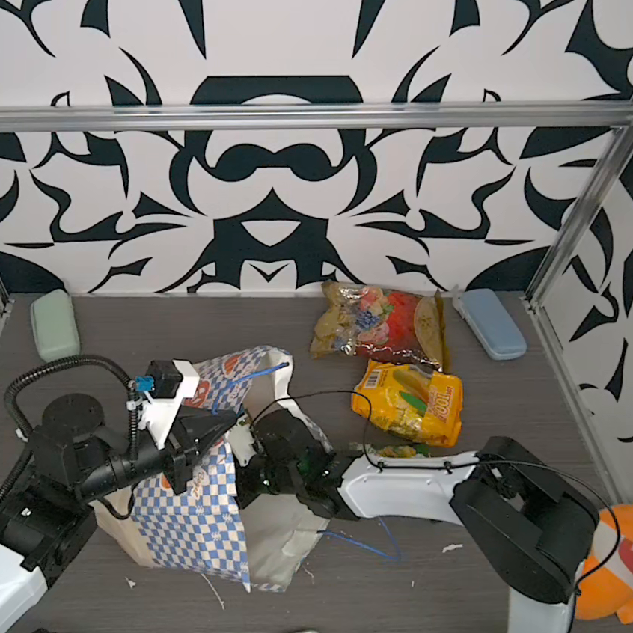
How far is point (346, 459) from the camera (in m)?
0.710
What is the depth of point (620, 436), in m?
1.016
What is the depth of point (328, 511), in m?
0.691
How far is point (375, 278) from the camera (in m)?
1.242
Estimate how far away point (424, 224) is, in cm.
114.8
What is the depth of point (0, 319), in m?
1.252
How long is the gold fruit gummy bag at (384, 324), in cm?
25.2
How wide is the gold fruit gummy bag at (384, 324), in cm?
16.8
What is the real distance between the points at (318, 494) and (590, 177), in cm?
81.9
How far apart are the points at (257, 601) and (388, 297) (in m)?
0.630
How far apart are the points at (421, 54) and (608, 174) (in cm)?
42.4
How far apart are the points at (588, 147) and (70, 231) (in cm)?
98.1
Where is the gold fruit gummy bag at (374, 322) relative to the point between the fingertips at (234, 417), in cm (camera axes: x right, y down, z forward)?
26.6, -13.7, 43.7
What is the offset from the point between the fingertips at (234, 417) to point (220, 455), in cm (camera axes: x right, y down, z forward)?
-1.7, 4.3, -0.8
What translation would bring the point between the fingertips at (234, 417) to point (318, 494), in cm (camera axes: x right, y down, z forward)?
10.3, 9.8, 2.6
